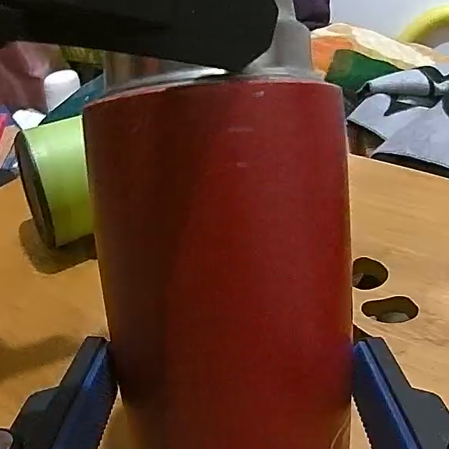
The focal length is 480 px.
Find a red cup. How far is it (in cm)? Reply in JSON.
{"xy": [216, 182], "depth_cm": 8.5}
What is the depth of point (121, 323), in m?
0.102
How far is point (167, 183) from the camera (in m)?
0.086
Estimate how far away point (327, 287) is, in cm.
9.8
